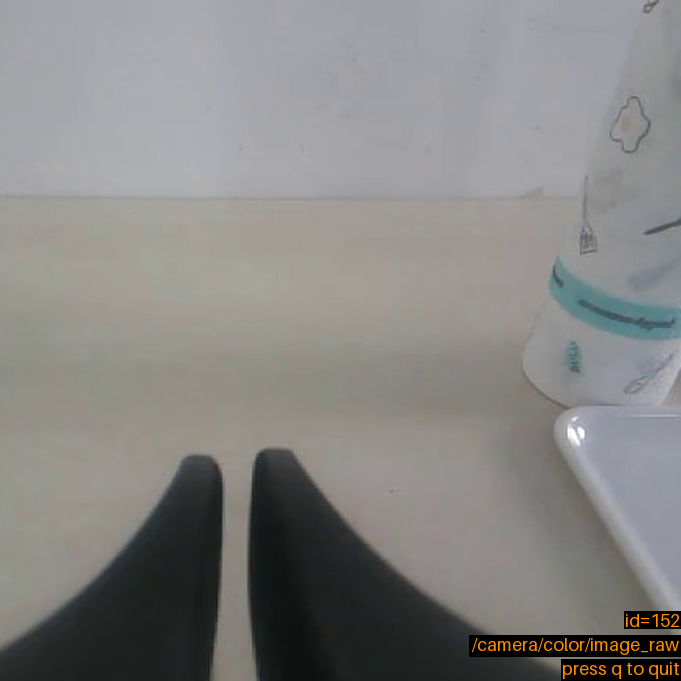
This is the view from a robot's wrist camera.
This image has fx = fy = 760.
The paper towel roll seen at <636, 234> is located 330 mm from the end effector's fingertips.
